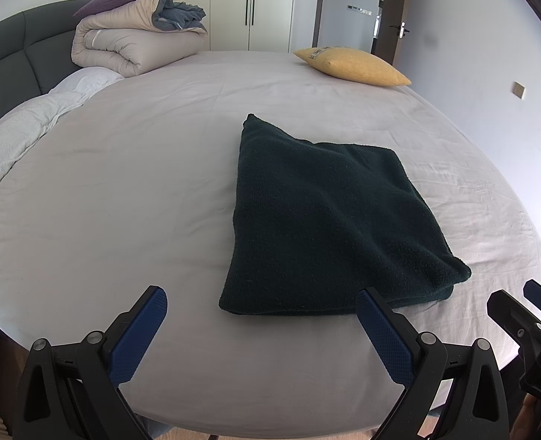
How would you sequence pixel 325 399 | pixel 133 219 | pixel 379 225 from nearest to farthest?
pixel 325 399 < pixel 379 225 < pixel 133 219

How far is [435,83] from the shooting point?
138.8 cm

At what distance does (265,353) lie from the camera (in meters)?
0.149

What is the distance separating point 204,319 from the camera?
0.535 ft

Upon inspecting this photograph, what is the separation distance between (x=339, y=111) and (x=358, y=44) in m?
3.535

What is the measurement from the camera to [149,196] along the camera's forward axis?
269mm

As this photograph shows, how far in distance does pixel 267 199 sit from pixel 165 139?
0.289 metres

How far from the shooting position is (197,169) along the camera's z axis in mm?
309

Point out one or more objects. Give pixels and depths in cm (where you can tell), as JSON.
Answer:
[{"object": "white pillow", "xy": [25, 131]}, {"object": "rolled beige duvet", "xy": [134, 45], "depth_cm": 71.2}, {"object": "dark green knitted garment", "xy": [328, 221], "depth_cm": 18.0}, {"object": "dark headboard", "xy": [3, 56]}, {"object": "white bed sheet", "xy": [119, 206], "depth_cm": 25.5}, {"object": "yellow cushion", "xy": [354, 65], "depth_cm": 70.2}]

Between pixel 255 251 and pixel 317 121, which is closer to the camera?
pixel 255 251

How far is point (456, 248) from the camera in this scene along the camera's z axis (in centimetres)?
23.1

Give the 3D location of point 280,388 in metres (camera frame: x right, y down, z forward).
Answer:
(0.008, 0.118, 0.131)

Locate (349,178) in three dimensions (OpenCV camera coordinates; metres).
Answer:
(0.081, -0.043, 0.227)

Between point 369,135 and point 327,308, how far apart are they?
1.297 ft

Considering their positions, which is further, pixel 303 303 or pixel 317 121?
pixel 317 121

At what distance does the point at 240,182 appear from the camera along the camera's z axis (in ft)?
0.671

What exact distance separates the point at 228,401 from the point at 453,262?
0.700ft

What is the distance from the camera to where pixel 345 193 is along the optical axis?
210 mm
